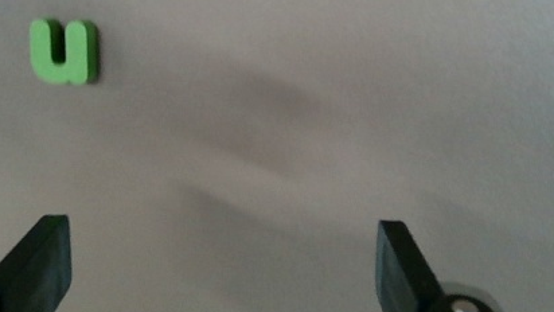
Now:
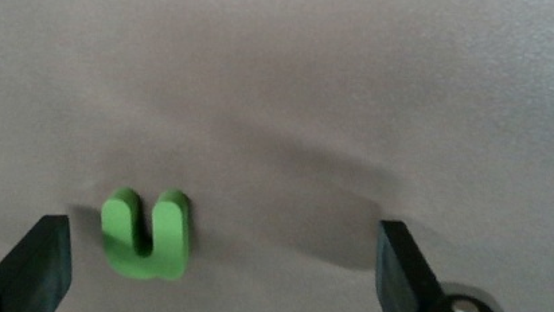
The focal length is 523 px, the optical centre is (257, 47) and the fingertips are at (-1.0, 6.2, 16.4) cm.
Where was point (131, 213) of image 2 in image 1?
[51, 31]
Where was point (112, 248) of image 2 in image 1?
[36, 56]
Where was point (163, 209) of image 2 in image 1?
[72, 26]
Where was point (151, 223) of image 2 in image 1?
[65, 37]
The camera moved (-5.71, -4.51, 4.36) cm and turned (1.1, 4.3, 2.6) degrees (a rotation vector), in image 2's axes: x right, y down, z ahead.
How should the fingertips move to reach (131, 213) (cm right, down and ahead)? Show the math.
Same point in image 1: (51, 31)
Lens distortion: small
Corrected for the turn = (51, 31) rotated by (-1.1, -4.3, -2.6) degrees = (4, 51)
Parallax in y = 51 - 213 = -162 px
Pixels from centre = 51 - 47 = 4 px
Depth = (focal length * move down - pixels from centre * move ahead) / parallax = (523 * (-4.51) - 4 * 4.36) / (-162) = (-2358.73 - 17.44) / (-162) = -2376.17 / (-162) = 14.7 cm
Right of the camera = (x - centre x) * depth / focal length = (131 - 257) * 14.7 / 523 = -3.5 cm
Down from the camera = (y - centre y) * depth / focal length = (213 - 47) * 14.7 / 523 = 4.7 cm
From the fingertips = (right, down, depth) - fingertips = (-3.5, 4.7, 14.7) - (-1.0, 6.2, 16.4) = (-2.5, -1.5, -1.7) cm
Is that point where the fingertips would close? maybe
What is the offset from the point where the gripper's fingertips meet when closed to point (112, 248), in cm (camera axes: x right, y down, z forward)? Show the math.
Same point in image 1: (36, 56)
Lens distortion: small
Corrected for the turn = (36, 56) rotated by (-1.1, -4.3, -2.6) degrees = (-11, 78)
Parallax in y = 78 - 248 = -170 px
Pixels from centre = 78 - 47 = 31 px
Depth = (focal length * move down - pixels from centre * move ahead) / parallax = (523 * (-4.51) - 31 * 4.36) / (-170) = (-2358.73 - 135.16) / (-170) = -2493.89 / (-170) = 14.7 cm
Right of the camera = (x - centre x) * depth / focal length = (112 - 257) * 14.7 / 523 = -4.1 cm
Down from the camera = (y - centre y) * depth / focal length = (248 - 47) * 14.7 / 523 = 5.6 cm
From the fingertips = (right, down, depth) - fingertips = (-4.1, 5.6, 14.7) - (-1.0, 6.2, 16.4) = (-3.1, -0.6, -1.7) cm
Is that point where the fingertips would close? maybe
